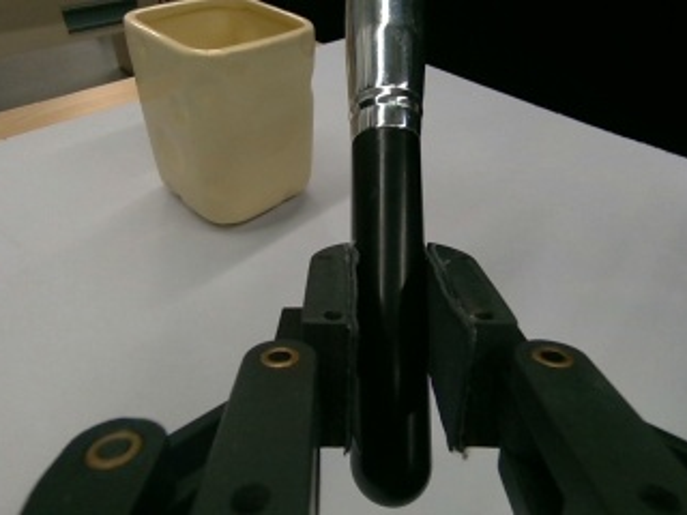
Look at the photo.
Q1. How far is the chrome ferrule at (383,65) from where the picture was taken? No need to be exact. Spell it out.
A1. four inches

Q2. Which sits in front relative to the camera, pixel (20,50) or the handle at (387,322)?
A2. the handle at (387,322)

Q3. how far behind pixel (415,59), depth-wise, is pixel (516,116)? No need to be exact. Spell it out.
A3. fourteen inches

